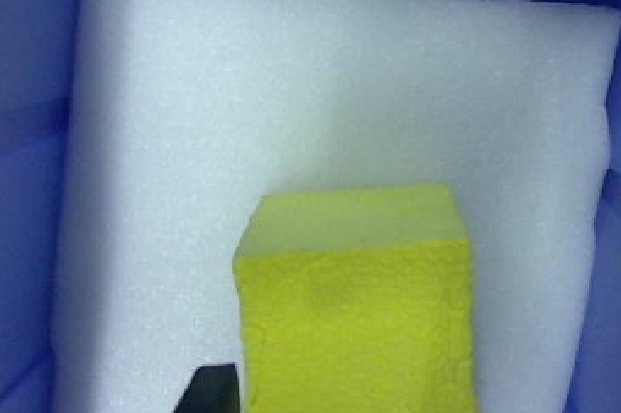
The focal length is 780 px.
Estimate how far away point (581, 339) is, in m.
0.255
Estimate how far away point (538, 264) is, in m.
0.253
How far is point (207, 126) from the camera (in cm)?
24.7
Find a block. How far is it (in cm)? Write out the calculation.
Location: (352, 280)
Edges: (243, 339), (471, 324)
Size in the image = √((471 − 243)² + (339 − 324)²) = 228 px
Actual size ≈ 5.6 cm
Depth = focal length × actual size / size in the image = 780 × 5.6 / 228 = 19.2 cm
